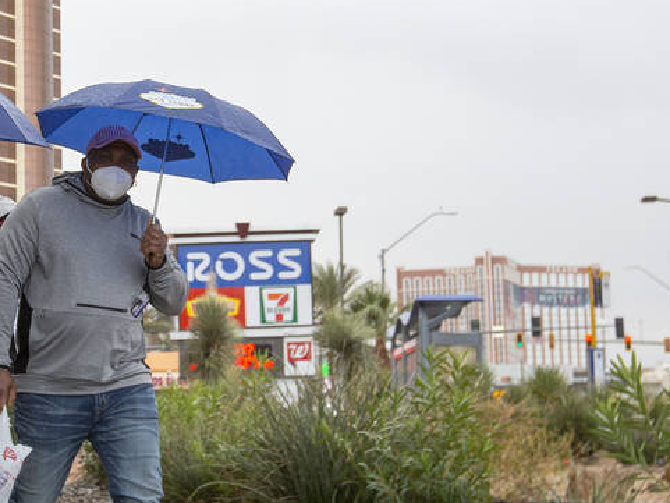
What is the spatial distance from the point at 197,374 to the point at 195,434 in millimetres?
19400

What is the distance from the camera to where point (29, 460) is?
18.6ft

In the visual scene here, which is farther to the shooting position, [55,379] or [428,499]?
[428,499]

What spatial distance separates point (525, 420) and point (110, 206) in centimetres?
1205

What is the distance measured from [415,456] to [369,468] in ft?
1.54

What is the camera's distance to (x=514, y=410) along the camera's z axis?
650 inches

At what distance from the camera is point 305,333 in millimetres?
45037

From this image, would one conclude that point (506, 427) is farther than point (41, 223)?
Yes

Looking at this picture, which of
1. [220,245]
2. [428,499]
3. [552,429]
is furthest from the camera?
[220,245]

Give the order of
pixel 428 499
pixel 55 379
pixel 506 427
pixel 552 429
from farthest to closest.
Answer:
1. pixel 552 429
2. pixel 506 427
3. pixel 428 499
4. pixel 55 379

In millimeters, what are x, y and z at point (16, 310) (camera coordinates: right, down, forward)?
(-1269, 233, 5535)

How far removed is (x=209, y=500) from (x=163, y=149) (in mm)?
4965

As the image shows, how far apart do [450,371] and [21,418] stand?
4.19 metres

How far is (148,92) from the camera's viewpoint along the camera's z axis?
6027 mm

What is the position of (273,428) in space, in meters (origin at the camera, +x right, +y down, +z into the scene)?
(-0.43, 1.22, 9.72)

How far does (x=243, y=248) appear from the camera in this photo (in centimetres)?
4547

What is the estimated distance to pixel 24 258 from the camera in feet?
18.2

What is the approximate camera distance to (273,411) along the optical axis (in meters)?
9.83

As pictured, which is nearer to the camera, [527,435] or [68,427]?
[68,427]

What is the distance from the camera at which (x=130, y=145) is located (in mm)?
5631

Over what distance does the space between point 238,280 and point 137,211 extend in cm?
3938

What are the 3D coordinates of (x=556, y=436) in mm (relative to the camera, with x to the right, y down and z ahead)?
(3139, 2635, 20274)

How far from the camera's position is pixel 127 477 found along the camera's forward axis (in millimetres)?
5567
